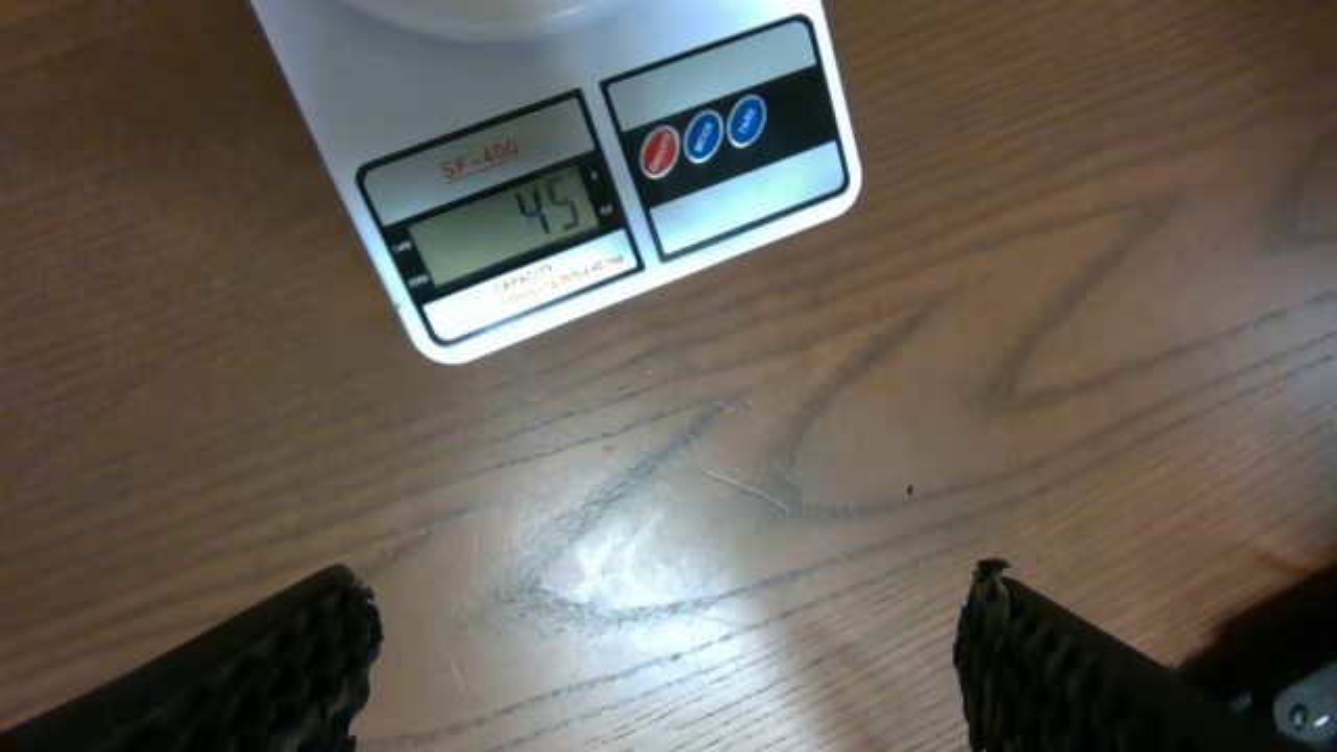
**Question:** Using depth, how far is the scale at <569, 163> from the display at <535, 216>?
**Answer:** approx. 18 mm

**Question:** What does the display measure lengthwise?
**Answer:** approx. 50 mm

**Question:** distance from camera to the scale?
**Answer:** approx. 197 mm

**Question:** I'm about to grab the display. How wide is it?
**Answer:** approx. 18 mm

